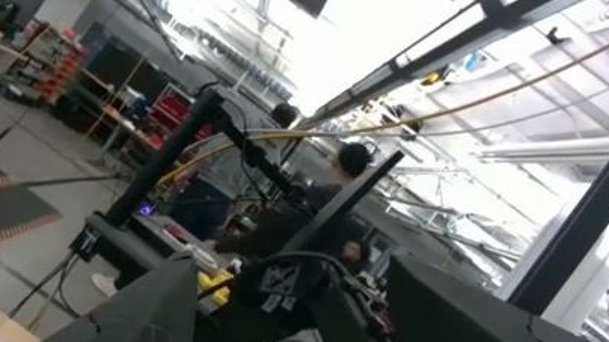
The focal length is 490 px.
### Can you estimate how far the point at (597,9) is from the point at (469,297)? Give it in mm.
My estimate is 3395mm.

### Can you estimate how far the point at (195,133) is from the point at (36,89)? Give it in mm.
My estimate is 4830mm.

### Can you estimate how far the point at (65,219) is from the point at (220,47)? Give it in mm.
My estimate is 2471mm.

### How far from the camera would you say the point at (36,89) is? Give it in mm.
Roughly 5064mm.

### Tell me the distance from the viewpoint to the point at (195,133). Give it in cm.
Roughly 111.9cm from the viewpoint.

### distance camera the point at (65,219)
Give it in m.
About 3.700m from the camera.

